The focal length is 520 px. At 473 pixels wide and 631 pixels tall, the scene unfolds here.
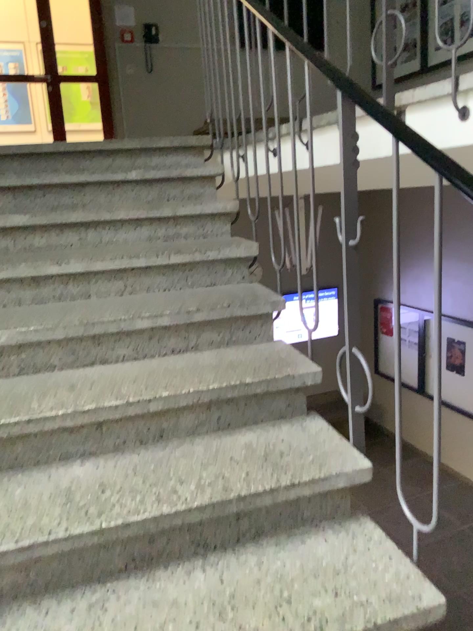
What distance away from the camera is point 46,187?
8.01 feet

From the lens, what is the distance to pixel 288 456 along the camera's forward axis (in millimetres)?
1383

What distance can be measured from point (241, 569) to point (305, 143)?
172 cm

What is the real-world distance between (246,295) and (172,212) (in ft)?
2.38

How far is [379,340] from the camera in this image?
1.28m

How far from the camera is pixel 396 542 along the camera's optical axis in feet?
4.11

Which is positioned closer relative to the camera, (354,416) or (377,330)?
(377,330)

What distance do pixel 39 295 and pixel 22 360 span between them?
0.34 metres

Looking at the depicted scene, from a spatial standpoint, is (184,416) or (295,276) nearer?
(184,416)

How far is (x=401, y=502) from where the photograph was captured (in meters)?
1.20

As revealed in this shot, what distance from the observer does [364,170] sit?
1.29 metres

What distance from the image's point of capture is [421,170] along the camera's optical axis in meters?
1.17

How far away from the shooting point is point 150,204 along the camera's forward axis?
7.78 ft

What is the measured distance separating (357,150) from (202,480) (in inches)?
38.5

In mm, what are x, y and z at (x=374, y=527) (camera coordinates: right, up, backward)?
(348, -547, -1307)

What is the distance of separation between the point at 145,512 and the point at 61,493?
226 mm

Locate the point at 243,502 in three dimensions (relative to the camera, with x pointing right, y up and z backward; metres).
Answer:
(0.02, -0.47, -1.27)

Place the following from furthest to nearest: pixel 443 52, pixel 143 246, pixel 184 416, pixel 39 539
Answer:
pixel 143 246 → pixel 443 52 → pixel 184 416 → pixel 39 539

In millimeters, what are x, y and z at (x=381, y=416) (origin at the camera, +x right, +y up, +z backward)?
(391, -288, -1395)

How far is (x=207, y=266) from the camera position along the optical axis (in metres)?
2.11

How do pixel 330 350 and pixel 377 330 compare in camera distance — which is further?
pixel 330 350

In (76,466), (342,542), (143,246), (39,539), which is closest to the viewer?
(39,539)

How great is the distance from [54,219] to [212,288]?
803 millimetres
